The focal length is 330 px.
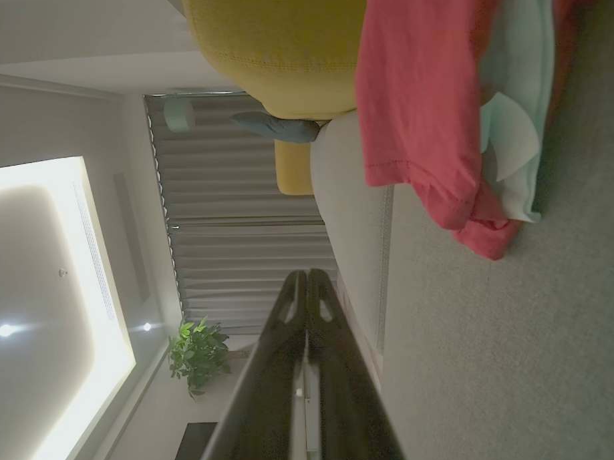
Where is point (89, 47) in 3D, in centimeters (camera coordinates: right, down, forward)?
(-109.7, -92.6, 168.3)

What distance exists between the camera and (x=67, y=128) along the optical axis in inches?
107.40

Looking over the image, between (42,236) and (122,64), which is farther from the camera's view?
(42,236)

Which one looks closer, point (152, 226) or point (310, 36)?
point (310, 36)

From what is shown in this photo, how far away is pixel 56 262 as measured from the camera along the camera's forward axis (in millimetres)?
2403

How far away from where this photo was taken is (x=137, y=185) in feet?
12.27

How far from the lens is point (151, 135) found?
3696 millimetres

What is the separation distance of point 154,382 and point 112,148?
8.227 ft

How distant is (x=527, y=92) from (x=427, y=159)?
0.209 ft

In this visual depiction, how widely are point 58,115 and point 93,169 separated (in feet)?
1.79

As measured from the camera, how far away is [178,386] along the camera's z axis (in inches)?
133.34

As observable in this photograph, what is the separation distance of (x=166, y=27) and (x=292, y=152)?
136.0cm

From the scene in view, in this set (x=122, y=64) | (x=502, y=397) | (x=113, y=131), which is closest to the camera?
(x=502, y=397)

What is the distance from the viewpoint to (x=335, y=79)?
1.800 ft

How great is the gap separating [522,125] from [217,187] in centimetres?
397.5

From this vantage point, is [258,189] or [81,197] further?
[258,189]

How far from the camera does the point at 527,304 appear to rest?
0.17m

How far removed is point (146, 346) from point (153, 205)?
5.421 feet

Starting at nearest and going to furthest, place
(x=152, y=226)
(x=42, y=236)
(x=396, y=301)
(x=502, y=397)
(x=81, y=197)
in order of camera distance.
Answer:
(x=502, y=397) → (x=396, y=301) → (x=42, y=236) → (x=81, y=197) → (x=152, y=226)

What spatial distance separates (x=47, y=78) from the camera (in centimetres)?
220.1

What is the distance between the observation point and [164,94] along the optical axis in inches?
139.65

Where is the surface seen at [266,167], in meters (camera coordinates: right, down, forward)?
(-0.464, -0.724, 3.870)

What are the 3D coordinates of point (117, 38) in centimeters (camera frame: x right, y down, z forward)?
(-94.7, -96.0, 167.8)
